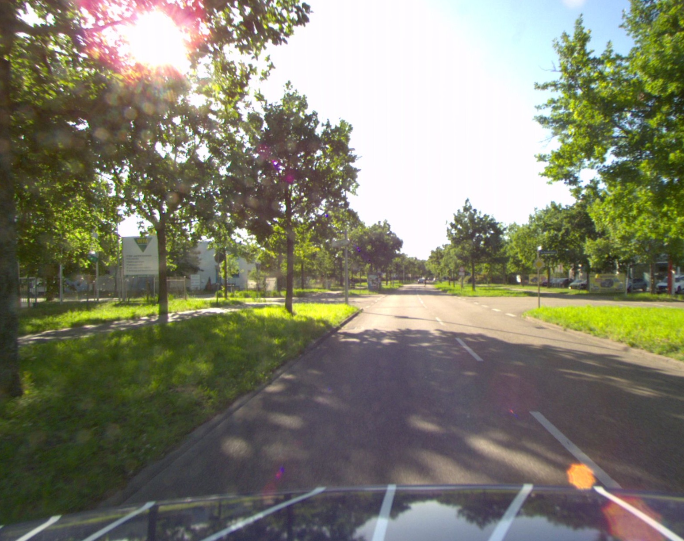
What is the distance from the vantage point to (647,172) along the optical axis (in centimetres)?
782

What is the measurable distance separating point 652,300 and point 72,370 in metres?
34.7

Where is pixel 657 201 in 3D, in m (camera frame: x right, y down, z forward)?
(6.87, -1.50, 7.96)

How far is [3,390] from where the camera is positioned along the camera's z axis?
511 centimetres

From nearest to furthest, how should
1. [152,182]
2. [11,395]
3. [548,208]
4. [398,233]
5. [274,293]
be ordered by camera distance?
[11,395], [152,182], [274,293], [548,208], [398,233]

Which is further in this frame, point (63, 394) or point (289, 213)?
point (289, 213)

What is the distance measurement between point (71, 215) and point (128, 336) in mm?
10031

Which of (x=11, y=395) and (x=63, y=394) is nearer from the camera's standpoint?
(x=11, y=395)

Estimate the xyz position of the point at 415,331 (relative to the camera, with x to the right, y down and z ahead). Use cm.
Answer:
(242, 194, 1247)

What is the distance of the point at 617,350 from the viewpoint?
8428 mm

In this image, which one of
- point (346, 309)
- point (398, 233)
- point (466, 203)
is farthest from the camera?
point (398, 233)

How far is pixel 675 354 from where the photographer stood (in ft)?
23.6

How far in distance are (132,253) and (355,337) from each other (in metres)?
22.9

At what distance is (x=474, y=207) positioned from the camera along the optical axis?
4727 centimetres

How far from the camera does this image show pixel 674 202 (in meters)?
8.39

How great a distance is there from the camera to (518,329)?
506 inches

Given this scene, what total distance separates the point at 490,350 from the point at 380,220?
57.4m

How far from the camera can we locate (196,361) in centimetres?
816

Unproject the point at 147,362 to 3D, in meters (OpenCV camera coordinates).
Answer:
(-3.61, 1.77, 8.15)

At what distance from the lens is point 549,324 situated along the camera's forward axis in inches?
511

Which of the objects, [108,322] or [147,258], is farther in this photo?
[147,258]

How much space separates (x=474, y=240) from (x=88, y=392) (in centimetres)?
4529

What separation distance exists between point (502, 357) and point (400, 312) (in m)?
11.8
